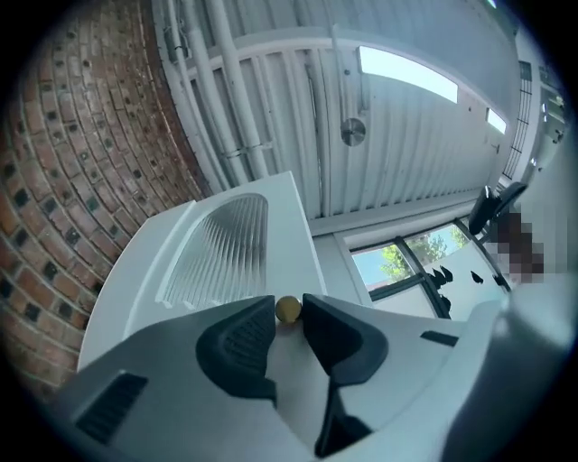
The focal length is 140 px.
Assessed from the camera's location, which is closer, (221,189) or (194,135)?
(194,135)

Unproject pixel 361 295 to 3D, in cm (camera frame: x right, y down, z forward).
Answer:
(69.0, 65.5, 114.7)

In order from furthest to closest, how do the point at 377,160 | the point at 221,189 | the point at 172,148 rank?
the point at 377,160 > the point at 221,189 > the point at 172,148

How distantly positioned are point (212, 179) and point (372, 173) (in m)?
1.727

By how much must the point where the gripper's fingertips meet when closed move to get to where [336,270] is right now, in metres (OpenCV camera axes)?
(0.496, 0.410, 1.295)

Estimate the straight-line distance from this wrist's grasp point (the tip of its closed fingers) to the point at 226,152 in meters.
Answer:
1.040

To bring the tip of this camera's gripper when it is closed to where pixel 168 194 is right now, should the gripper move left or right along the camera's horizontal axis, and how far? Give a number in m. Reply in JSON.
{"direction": "left", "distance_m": 0.672}

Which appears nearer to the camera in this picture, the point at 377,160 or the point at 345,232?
the point at 377,160

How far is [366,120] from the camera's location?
1.059m

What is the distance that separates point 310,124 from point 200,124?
94.2 centimetres

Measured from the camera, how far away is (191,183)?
80.2 cm

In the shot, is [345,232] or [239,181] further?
[345,232]

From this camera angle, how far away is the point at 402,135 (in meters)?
1.131

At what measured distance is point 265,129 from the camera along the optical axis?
110.4cm

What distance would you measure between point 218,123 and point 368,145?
1439mm

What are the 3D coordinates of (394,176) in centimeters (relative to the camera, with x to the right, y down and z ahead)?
(137.3, -68.1, 148.1)

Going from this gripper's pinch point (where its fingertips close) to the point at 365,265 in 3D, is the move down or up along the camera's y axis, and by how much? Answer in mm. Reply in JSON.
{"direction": "down", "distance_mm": 481}

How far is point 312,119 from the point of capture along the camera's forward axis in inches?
42.48

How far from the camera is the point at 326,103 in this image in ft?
3.159

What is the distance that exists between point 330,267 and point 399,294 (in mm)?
991

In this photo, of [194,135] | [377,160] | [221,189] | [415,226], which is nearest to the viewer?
[194,135]

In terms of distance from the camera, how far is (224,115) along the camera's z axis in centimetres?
69.9

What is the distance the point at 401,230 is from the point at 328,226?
1212mm

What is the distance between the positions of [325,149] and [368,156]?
1.705ft

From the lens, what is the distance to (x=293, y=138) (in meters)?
1.185

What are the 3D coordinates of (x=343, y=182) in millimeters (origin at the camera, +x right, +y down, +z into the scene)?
(645, -546, 1539)

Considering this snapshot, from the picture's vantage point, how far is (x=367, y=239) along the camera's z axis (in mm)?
1803
